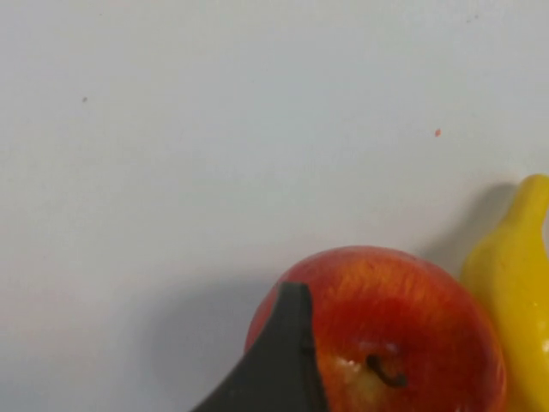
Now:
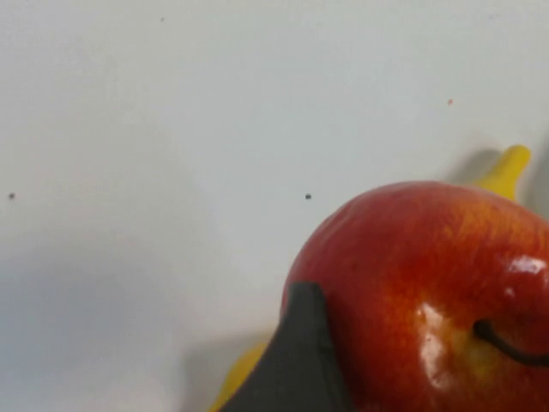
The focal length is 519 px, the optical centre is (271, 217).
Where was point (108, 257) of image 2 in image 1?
[52, 394]
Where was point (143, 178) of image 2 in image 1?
[82, 288]
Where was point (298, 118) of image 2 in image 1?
[258, 182]
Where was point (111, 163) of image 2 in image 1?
[43, 277]
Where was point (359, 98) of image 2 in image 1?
[329, 144]
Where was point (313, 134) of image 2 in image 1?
[279, 199]
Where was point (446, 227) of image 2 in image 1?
moved
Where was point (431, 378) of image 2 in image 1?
moved
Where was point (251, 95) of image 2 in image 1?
[198, 165]
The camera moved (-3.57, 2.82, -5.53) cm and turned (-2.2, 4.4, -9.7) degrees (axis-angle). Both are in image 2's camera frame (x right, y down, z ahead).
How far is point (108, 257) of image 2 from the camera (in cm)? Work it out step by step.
Same point in image 1: (52, 394)
Lens distortion: small
With the camera's turn undone = (52, 394) rotated by (2.2, -4.4, 9.7) degrees = (-20, 335)
Shift in x = -20 - 108 = -128 px
Pixels from centre = -20 - 271 = -291 px
Depth = (focal length × move right - pixels from centre × move ahead) / shift = (519 × (-3.57) - (-291) × (-5.53)) / (-128) = (-1852.83 - 1609.23) / (-128) = -3462.06 / (-128) = 27.0 cm
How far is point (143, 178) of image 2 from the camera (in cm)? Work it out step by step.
Same point in image 1: (82, 288)
Lens distortion: small
With the camera's turn undone = (82, 288) rotated by (2.2, -4.4, 9.7) degrees = (28, 233)
Shift in x = 28 - 143 = -115 px
Pixels from centre = 28 - 271 = -243 px
Depth = (focal length × move right - pixels from centre × move ahead) / shift = (519 × (-3.57) - (-243) × (-5.53)) / (-115) = (-1852.83 - 1343.79) / (-115) = -3196.62 / (-115) = 27.8 cm
